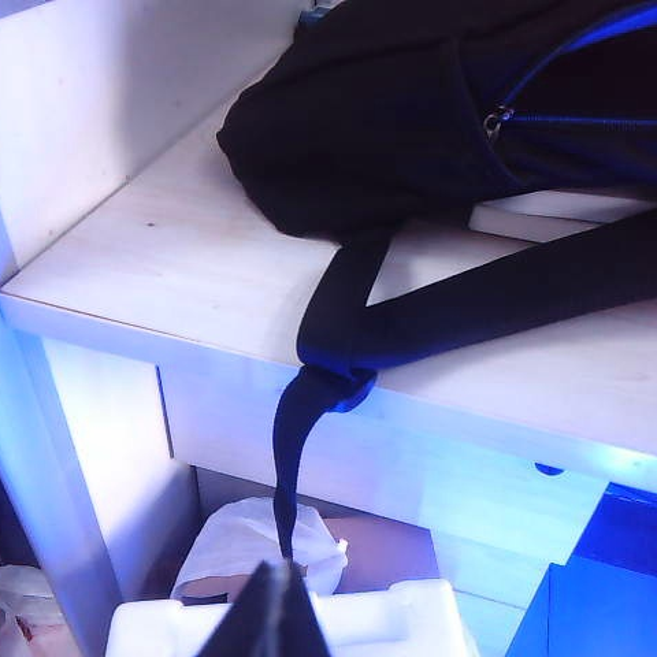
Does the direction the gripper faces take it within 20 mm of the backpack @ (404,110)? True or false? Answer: False.
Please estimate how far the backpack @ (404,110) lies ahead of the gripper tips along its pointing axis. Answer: Roughly 278 mm.
